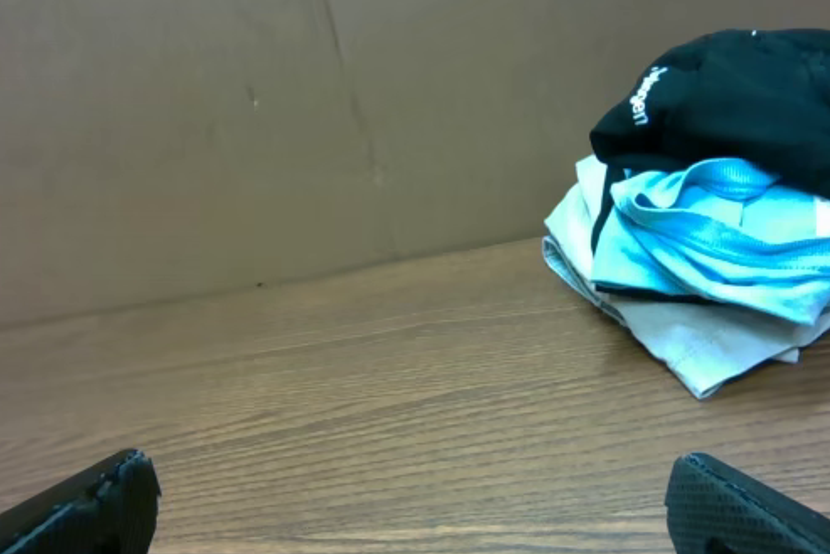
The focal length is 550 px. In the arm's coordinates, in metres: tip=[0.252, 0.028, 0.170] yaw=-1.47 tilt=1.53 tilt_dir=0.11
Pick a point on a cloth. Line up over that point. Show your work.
Cloth: at (716, 234)
Where the gripper would land: below the picture
Gap right in the picture ≈ 0.163 m
Gap up in the picture ≈ 0.231 m
Picture right, in the arm's axes = (cos(yaw), sin(yaw)) = (cos(-1.47), sin(-1.47)) = (0.101, -0.995)
Picture up, in the arm's axes = (-sin(yaw), cos(yaw)) = (0.995, 0.101)
Move = gap right × picture right + gap up × picture up = 0.163 × (0.101, -0.995) + 0.231 × (0.995, 0.101) = (0.246, -0.139) m
New position = tip + move = (0.252, 0.028) + (0.246, -0.139) = (0.498, -0.111) m
Length of the move = √(0.246² + (-0.139)²) = 0.283 m
Already lined up (within 0.02 m)? 0.283 ≥ 0.02, so no
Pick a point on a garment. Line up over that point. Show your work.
Garment: at (814, 103)
Where the gripper would land: below the picture
Gap right in the picture ≈ 0.224 m
Gap up in the picture ≈ 0.247 m
Picture right, in the arm's axes = (cos(yaw), sin(yaw)) = (cos(-1.47), sin(-1.47)) = (0.101, -0.995)
Picture up, in the arm's axes = (-sin(yaw), cos(yaw)) = (0.995, 0.101)
Move = gap right × picture right + gap up × picture up = 0.224 × (0.101, -0.995) + 0.247 × (0.995, 0.101) = (0.268, -0.198) m
New position = tip + move = (0.252, 0.028) + (0.268, -0.198) = (0.520, -0.170) m
Length of the move = √(0.268² + (-0.198)²) = 0.333 m
Already lined up (within 0.02 m)? 0.333 ≥ 0.02, so no
